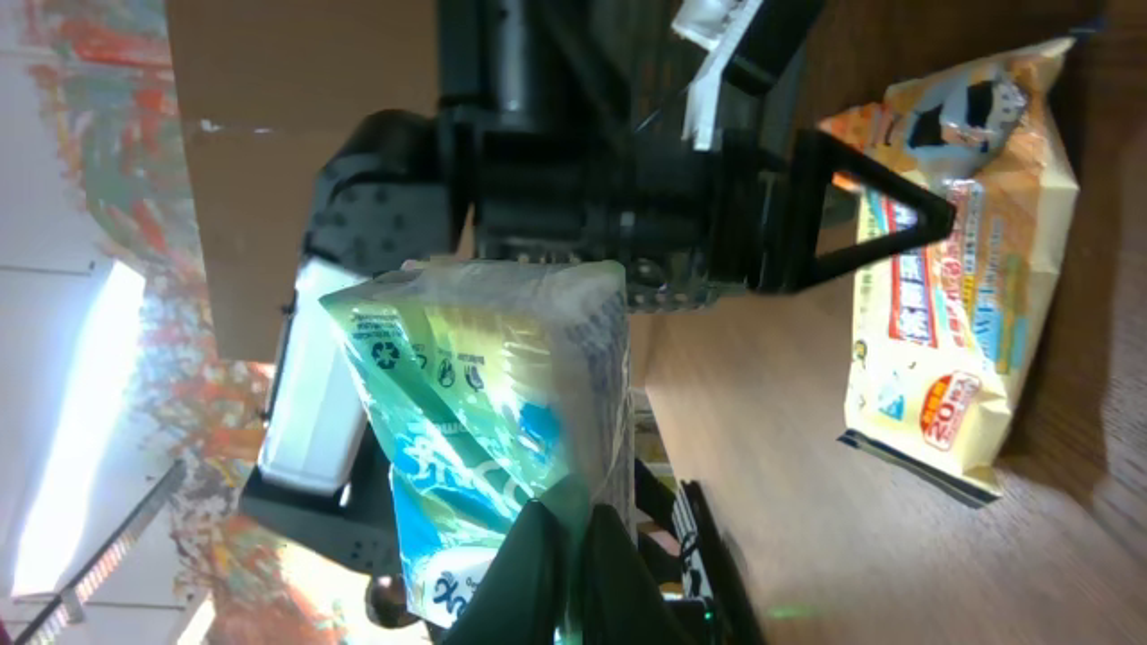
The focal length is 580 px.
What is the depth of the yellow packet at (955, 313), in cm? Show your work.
True size ≈ 20.4 cm
Edge pixels: (946, 71), (962, 501)
Apparent size = √((962 - 946)² + (501 - 71)²) = 430 px
Depth = focal length · true size / apparent size = 580 · 20.4 / 430 = 27.5 cm
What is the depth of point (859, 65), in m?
0.420
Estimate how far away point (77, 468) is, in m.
1.965
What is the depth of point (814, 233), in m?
0.230
